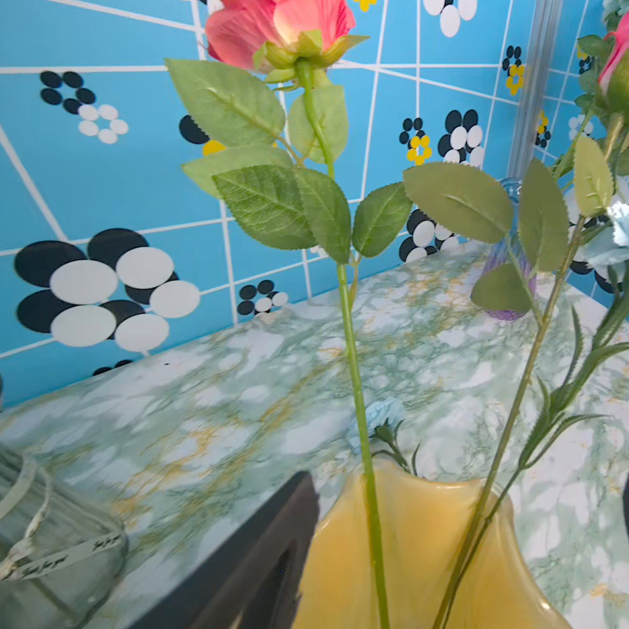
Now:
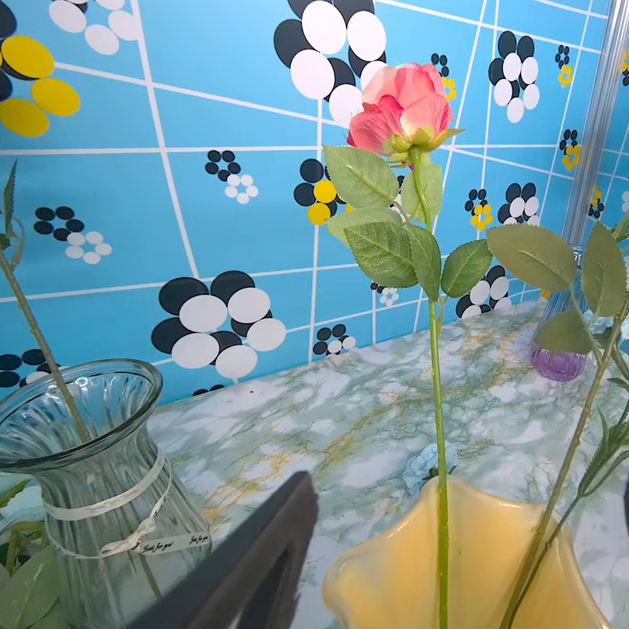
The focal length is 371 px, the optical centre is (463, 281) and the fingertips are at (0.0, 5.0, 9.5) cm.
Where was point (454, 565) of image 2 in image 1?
[389, 548]
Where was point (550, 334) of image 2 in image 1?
[487, 289]
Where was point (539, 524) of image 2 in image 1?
[478, 499]
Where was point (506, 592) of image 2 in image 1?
[447, 568]
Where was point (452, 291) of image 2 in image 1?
[366, 249]
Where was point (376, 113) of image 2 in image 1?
[239, 10]
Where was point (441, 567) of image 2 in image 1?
[375, 555]
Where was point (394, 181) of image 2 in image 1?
[279, 109]
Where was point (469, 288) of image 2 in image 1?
[397, 238]
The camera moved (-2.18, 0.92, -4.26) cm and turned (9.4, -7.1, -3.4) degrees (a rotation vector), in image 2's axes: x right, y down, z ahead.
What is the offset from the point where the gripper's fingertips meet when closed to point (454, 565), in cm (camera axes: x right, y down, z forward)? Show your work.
Match in image 1: (389, 548)
Lens distortion: small
Corrected for the turn = (389, 548) rotated by (-9.4, 7.1, 3.4) degrees = (409, 642)
Parallax in y = 642 - 565 = 77 px
Pixels from centre = 642 - 281 = 361 px
Depth = (focal length * move down - pixels from centre * move ahead) / parallax = (371 * 0.92 - 361 * (-4.26)) / 77 = (341.32 - (-1537.86)) / 77 = 1879.18 / 77 = 24.4 cm
Right of the camera: about -0.6 cm
Down from the camera: about 17.6 cm
Offset = (right, down, depth) - fingertips = (-0.6, 17.6, 24.4) - (0.0, 5.0, 9.5) = (-0.6, 12.6, 14.9) cm
If I closed now, would that point be between the fingertips? no
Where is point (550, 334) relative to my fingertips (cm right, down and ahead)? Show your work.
Match in image 1: (487, 289)
Lens distortion: small, but non-square pixels can throw off triangulation
Depth: about 27.0 cm
Right of the camera: about 6.4 cm
Down from the camera: about 3.6 cm
Offset = (right, down, depth) - fingertips = (6.4, 3.6, 27.0) - (0.0, 5.0, 9.5) = (6.4, -1.4, 17.5) cm
If I closed now, would that point be between the fingertips? no
